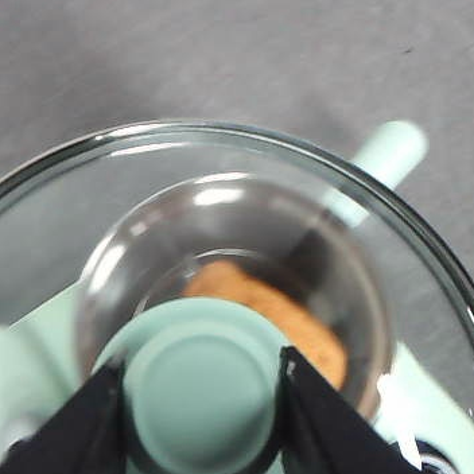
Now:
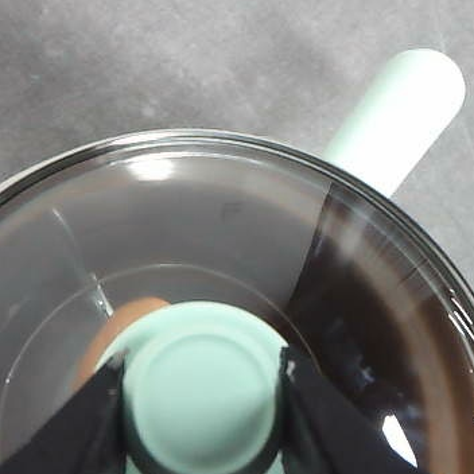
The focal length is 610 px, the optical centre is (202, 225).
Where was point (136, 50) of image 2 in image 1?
[219, 118]
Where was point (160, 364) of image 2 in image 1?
moved
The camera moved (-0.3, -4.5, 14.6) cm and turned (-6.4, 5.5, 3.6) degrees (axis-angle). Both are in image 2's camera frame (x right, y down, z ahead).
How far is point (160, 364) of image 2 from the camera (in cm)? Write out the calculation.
Same point in image 1: it moved, so can't triangulate
Depth ≈ 11.3 cm
